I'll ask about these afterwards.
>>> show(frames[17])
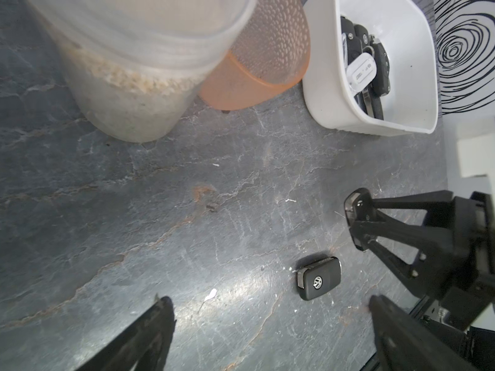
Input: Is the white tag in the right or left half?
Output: right
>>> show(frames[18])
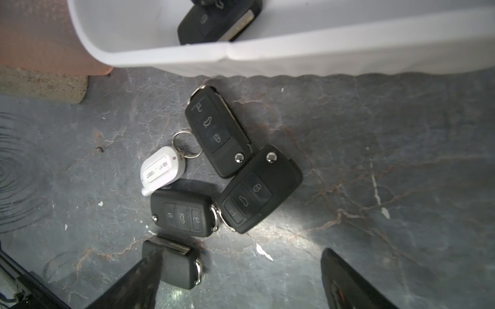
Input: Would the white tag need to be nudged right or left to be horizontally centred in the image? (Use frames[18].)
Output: right
